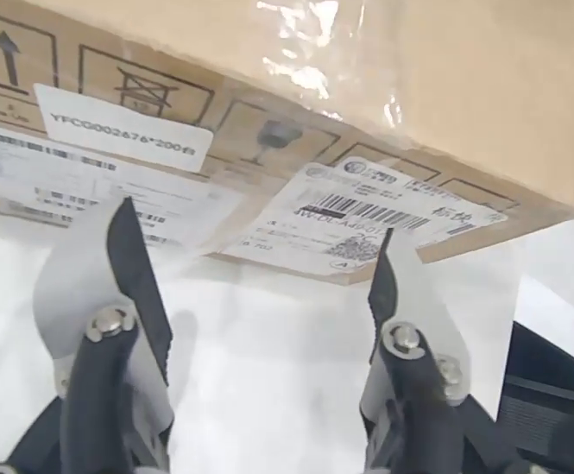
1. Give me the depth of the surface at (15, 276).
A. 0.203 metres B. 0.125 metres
A.
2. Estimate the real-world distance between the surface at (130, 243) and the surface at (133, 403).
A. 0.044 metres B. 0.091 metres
A.
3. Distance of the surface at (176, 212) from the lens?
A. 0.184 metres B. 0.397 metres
A.
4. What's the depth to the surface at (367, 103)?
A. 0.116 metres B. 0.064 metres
A.
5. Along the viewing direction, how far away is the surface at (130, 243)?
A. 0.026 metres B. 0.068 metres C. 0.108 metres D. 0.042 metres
C.
